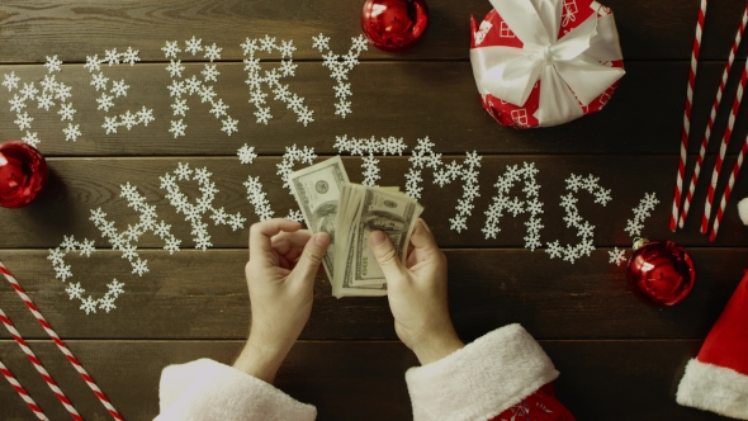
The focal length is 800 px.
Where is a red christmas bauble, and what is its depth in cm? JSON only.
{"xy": [661, 273], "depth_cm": 95.5}
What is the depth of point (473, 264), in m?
1.024
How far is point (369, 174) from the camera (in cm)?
101.1
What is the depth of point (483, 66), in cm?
93.7
